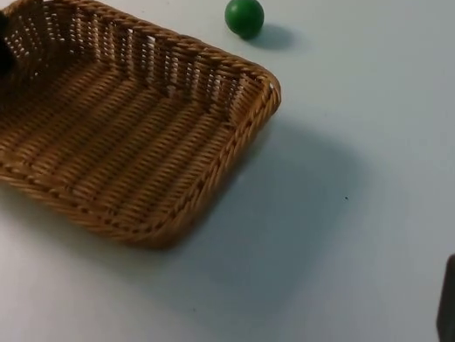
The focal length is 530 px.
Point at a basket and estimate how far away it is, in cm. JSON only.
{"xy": [130, 141], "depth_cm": 49.0}
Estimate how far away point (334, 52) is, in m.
0.583
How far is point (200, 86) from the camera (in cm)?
50.5
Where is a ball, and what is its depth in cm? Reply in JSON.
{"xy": [244, 16], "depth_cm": 56.9}
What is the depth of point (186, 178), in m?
0.462
